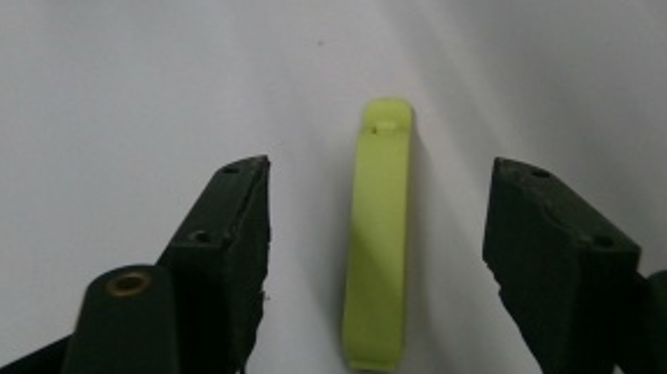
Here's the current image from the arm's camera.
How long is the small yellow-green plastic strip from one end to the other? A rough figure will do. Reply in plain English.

The length of the small yellow-green plastic strip is about 3in.

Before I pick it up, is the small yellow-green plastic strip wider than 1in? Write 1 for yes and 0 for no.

0

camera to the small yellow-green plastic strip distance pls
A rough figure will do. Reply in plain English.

The scene depth at the small yellow-green plastic strip is 5in.

